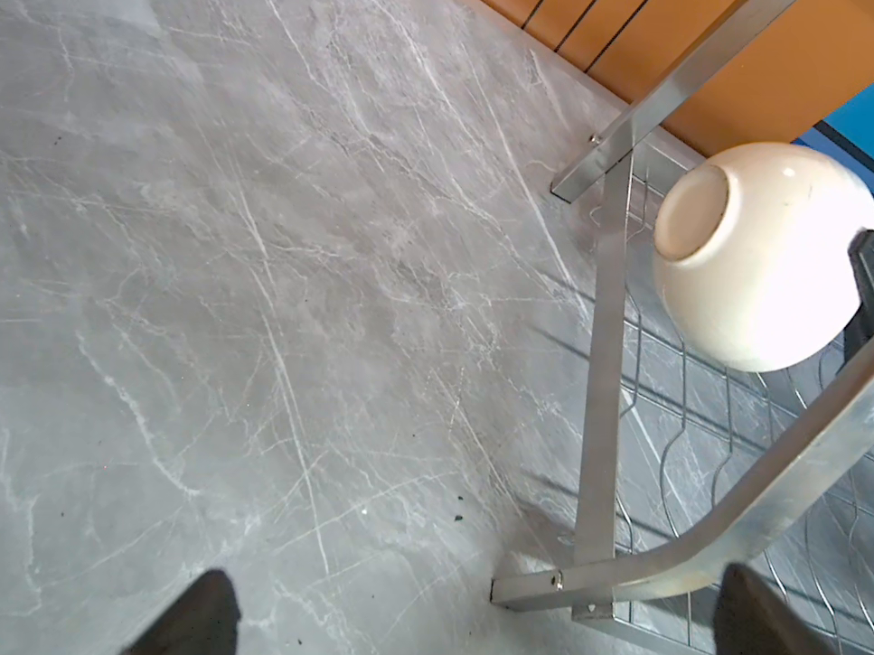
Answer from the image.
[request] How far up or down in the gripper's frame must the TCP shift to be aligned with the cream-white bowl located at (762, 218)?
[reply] down: 2.6 centimeters
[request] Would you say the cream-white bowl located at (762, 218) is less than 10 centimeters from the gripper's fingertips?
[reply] no
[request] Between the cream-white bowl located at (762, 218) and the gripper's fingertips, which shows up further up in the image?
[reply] the cream-white bowl located at (762, 218)
